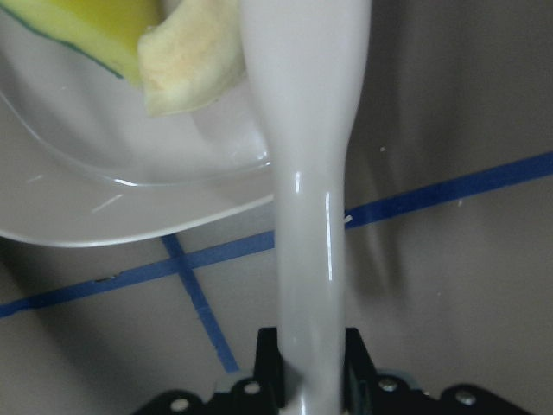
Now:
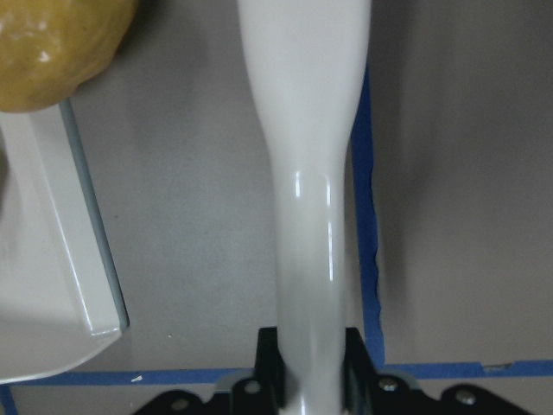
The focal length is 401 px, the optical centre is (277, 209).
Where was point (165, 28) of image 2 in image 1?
out of view
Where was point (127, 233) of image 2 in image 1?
hidden
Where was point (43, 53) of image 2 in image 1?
out of view
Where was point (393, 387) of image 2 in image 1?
on the gripper
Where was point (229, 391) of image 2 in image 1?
on the gripper
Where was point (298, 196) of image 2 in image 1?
moved
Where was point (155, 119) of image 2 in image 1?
out of view
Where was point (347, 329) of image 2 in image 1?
on the gripper
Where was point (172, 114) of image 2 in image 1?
out of view
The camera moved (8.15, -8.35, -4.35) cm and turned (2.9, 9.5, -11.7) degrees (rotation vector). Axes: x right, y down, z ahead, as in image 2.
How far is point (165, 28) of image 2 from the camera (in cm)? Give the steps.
In image 1: out of view, so can't triangulate
Depth by eye: about 18.6 cm
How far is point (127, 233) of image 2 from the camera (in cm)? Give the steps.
In image 1: hidden, so can't triangulate
Depth by eye: about 21.7 cm
